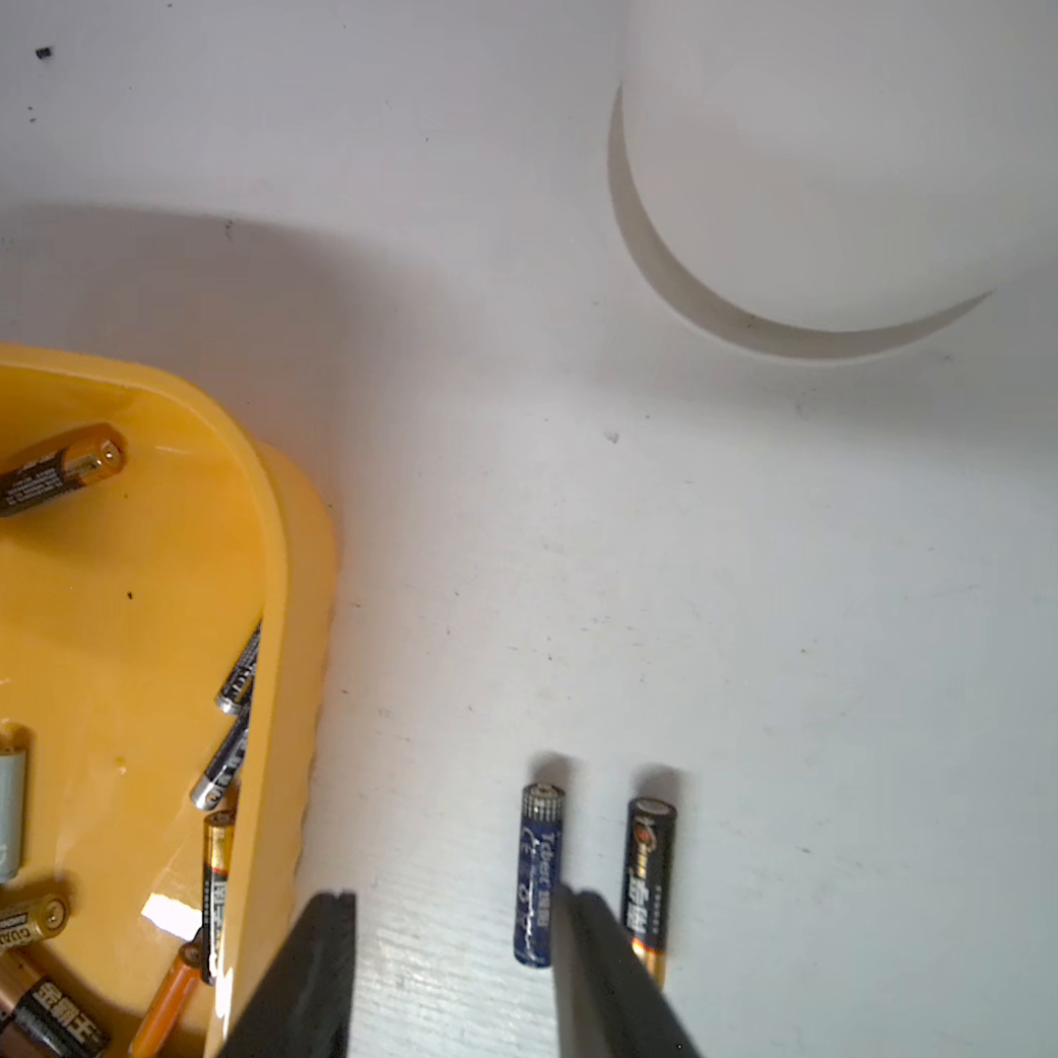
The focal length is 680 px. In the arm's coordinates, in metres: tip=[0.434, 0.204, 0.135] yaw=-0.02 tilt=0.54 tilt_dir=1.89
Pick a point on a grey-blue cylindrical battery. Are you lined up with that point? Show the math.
Grey-blue cylindrical battery: at (542, 803)
Going straight down, the gripper lands at: (522, 728)
Error right in the image ≈ 0.007 m
Error up in the image ≈ -0.018 m
Image right, in the arm's axes = (cos(yaw), sin(yaw)) = (cos(-0.02), sin(-0.02)) = (1.000, -0.020)
Image up, in the arm's axes = (-sin(yaw), cos(yaw)) = (0.020, 1.000)
Move = error right · image right + error up · image up = 0.007 · (1.000, -0.020) + (-0.018) · (0.020, 1.000) = (0.007, -0.018) m
Goal = tip + move = (0.434, 0.204) + (0.007, -0.018) = (0.441, 0.186) m
Length of the move = √(0.007² + (-0.018)²) = 0.019 m
Lined up (within 0.02 m)? 0.019 < 0.02, so yes
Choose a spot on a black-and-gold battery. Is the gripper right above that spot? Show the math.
Black-and-gold battery: at (651, 815)
Going straight down, the gripper lands at: (522, 728)
Error right in the image ≈ 0.038 m
Error up in the image ≈ -0.019 m
Image right, in the arm's axes = (cos(yaw), sin(yaw)) = (cos(-0.02), sin(-0.02)) = (1.000, -0.020)
Image up, in the arm's axes = (-sin(yaw), cos(yaw)) = (0.020, 1.000)
Move = error right · image right + error up · image up = 0.038 · (1.000, -0.020) + (-0.019) · (0.020, 1.000) = (0.038, -0.020) m
Goal = tip + move = (0.434, 0.204) + (0.038, -0.020) = (0.472, 0.184) m
Length of the move = √(0.038² + (-0.020)²) = 0.043 m
Lined up (within 0.02 m)? 0.043 ≥ 0.02, so no
